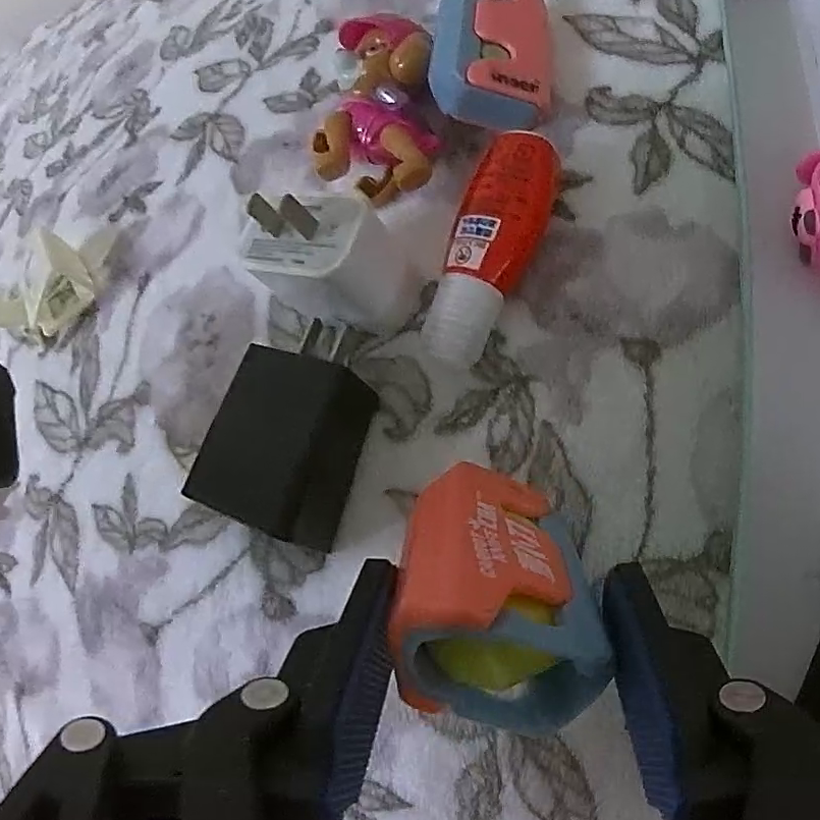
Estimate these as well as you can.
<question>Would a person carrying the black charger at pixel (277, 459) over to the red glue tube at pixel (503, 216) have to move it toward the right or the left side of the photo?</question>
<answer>Right</answer>
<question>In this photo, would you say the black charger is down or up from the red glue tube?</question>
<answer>Down</answer>
